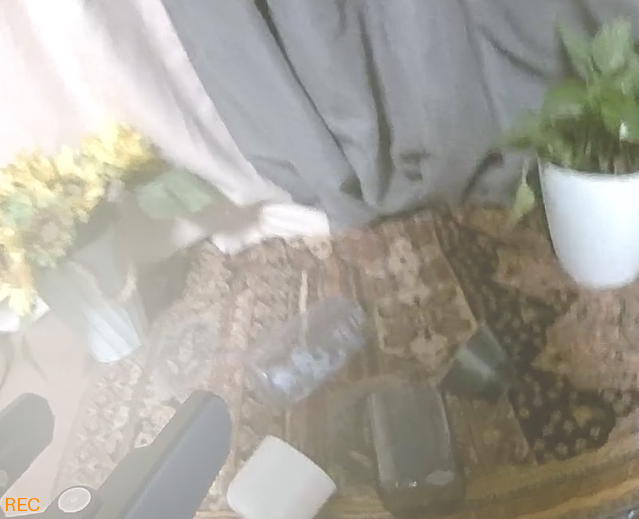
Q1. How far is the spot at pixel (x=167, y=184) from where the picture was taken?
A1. about 579 mm

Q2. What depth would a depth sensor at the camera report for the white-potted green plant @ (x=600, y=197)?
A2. about 405 mm

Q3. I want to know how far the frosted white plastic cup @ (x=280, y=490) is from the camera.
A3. about 337 mm

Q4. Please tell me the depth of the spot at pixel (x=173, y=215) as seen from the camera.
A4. about 568 mm

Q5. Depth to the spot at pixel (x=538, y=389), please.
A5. about 404 mm

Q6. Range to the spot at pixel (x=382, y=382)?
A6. about 470 mm

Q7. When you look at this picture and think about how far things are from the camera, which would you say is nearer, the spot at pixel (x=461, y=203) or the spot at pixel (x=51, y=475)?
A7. the spot at pixel (x=51, y=475)

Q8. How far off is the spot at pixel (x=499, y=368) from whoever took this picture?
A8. about 392 mm

